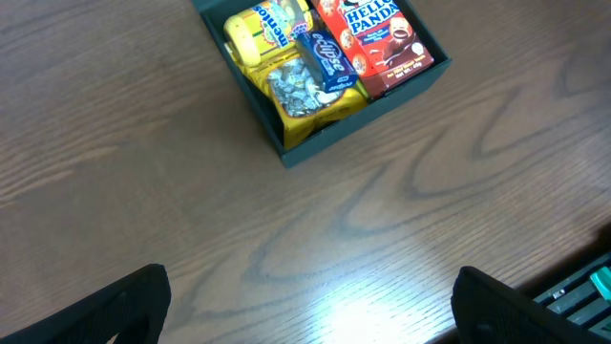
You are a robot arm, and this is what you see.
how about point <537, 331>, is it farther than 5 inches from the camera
No

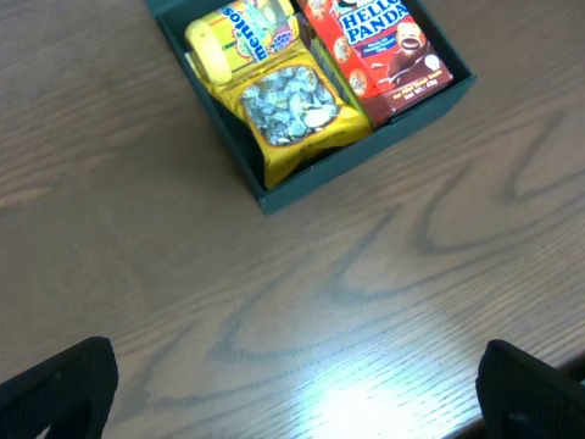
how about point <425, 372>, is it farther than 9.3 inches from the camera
Yes

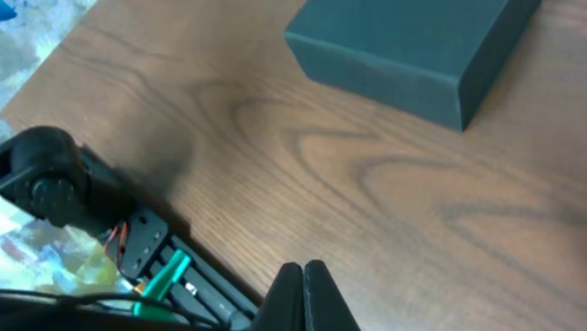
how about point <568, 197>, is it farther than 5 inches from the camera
Yes

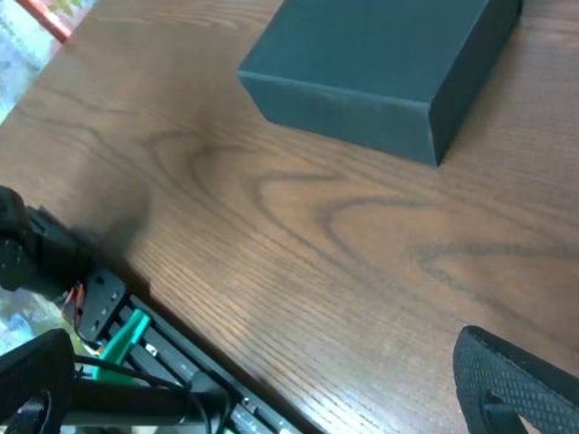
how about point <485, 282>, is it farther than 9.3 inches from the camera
Yes

